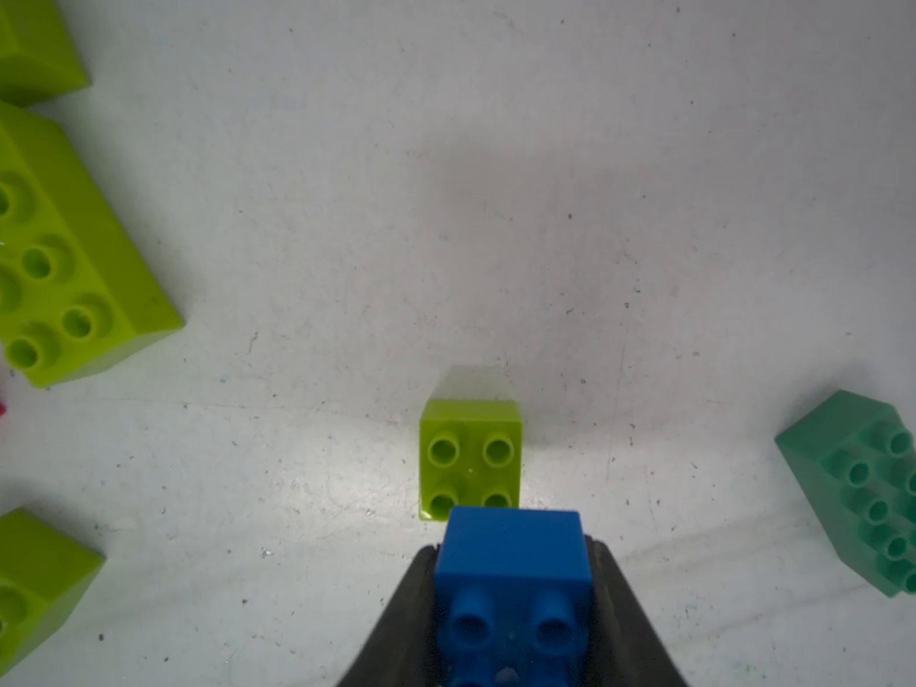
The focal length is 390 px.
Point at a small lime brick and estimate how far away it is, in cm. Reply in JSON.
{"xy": [470, 432], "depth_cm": 11.7}
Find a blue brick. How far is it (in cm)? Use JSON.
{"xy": [512, 571], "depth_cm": 7.7}
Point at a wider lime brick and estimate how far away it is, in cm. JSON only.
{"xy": [72, 303], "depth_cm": 10.3}
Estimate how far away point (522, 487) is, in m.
0.142
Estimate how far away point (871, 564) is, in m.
0.140
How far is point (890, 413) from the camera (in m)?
0.130
